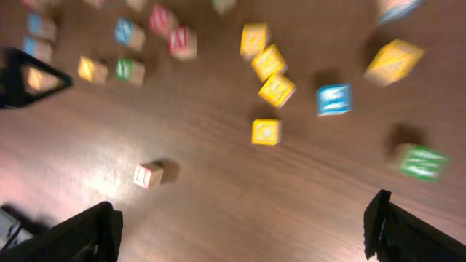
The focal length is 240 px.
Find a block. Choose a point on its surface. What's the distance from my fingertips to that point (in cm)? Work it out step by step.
Where the fingertips would meet: at (230, 217), depth ≈ 9.5 cm
Block: at (279, 88), depth ≈ 29.6 cm
Forward = object depth - fingertip depth = 29.6 - 9.5 = 20.1 cm
Right of the fingertips ≈ 6.1 cm
Down from the fingertips ≈ -8.7 cm
Straight-line distance = √(forward² + right² + down²) = √(20.1² + 6.1² + (-8.7)²) = 22.7 cm
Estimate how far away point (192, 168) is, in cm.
37.4
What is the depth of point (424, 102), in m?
0.269
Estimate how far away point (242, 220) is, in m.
0.346
